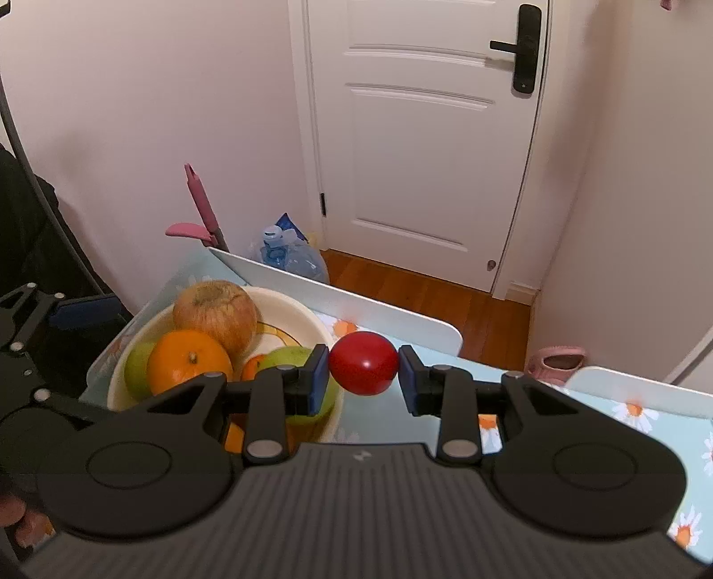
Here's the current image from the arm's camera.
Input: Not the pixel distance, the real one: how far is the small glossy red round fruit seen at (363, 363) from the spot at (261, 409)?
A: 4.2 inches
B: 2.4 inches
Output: B
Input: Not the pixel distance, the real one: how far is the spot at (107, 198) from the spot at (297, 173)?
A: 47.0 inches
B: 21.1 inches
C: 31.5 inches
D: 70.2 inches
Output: C
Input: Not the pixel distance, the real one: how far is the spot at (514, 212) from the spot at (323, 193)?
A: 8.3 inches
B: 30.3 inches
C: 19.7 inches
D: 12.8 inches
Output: B
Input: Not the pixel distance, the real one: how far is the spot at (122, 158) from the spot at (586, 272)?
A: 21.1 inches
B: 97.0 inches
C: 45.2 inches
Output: C
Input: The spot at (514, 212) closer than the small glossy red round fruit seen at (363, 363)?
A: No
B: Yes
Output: A
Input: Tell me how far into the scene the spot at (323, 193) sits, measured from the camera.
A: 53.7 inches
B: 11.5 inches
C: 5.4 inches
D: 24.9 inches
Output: A
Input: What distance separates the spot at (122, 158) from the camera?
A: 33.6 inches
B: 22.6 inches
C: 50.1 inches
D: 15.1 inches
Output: B
